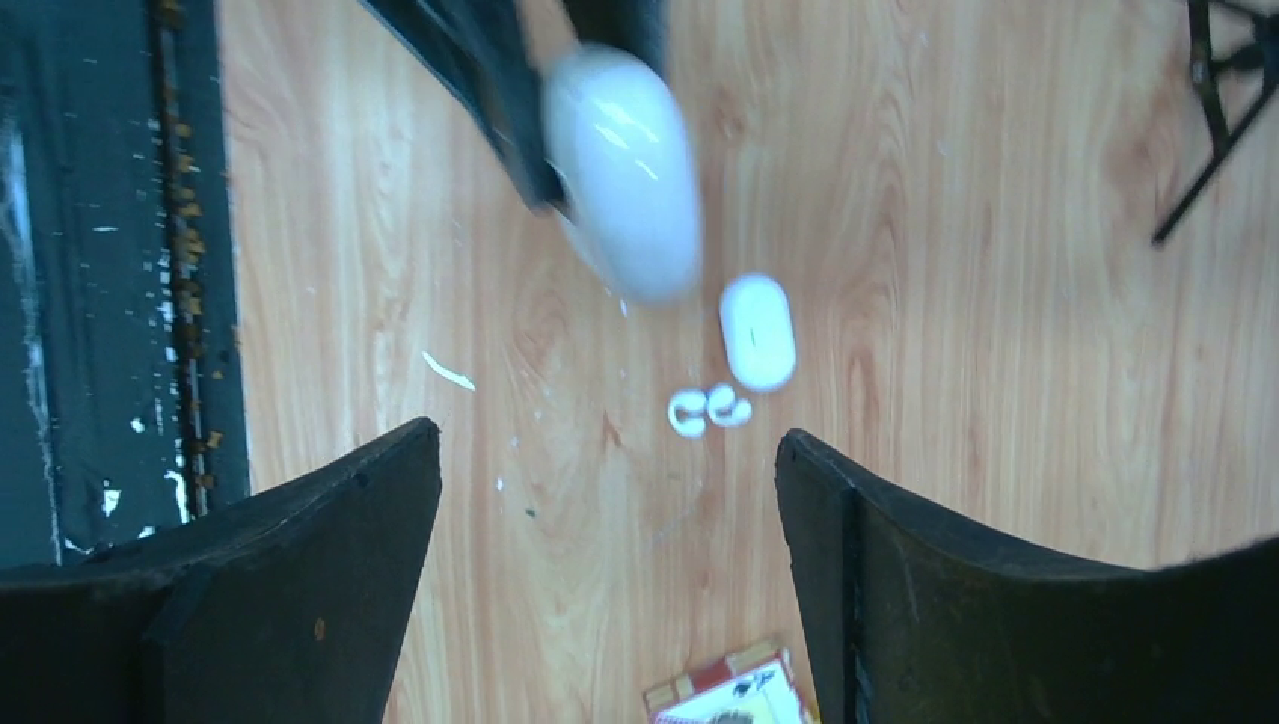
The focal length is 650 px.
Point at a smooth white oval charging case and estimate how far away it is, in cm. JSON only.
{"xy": [619, 154], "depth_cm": 12.3}
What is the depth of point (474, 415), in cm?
37.3
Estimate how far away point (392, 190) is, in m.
0.355
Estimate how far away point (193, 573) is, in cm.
6.8
